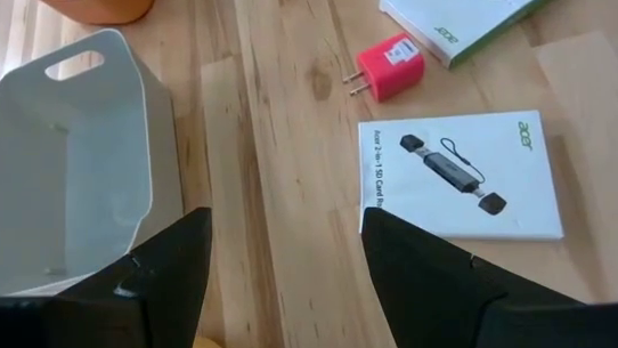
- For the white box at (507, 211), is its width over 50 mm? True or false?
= True
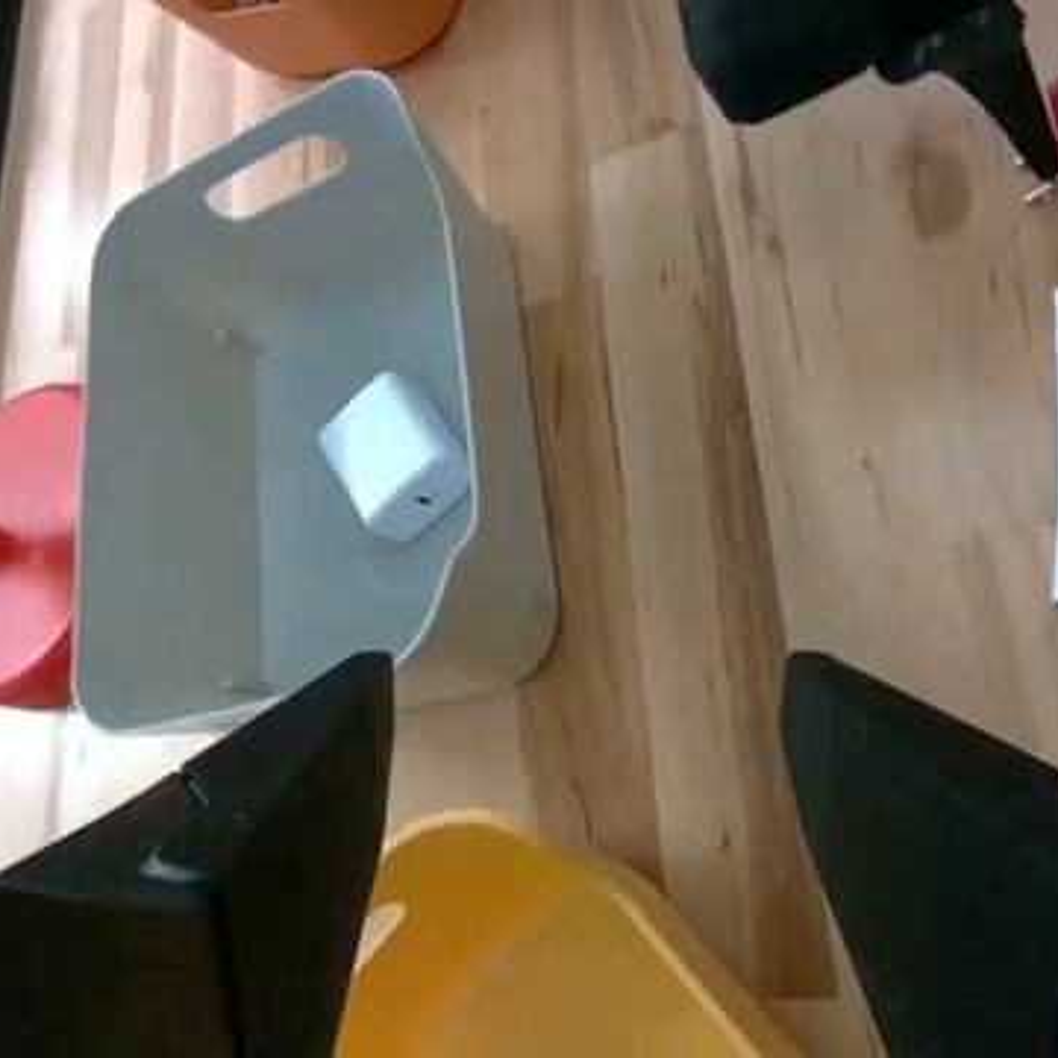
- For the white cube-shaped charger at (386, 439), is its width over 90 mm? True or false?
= False
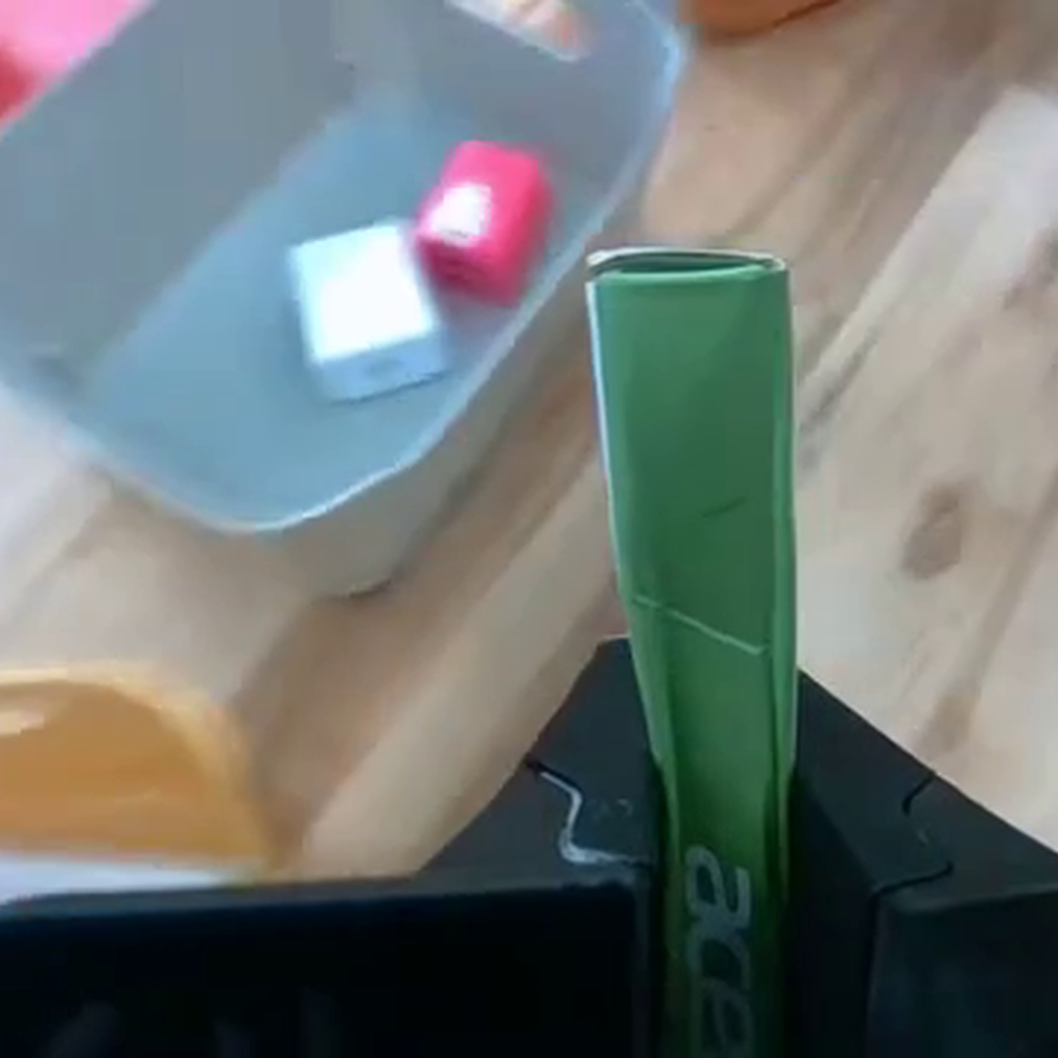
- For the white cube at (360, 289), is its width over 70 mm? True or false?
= False
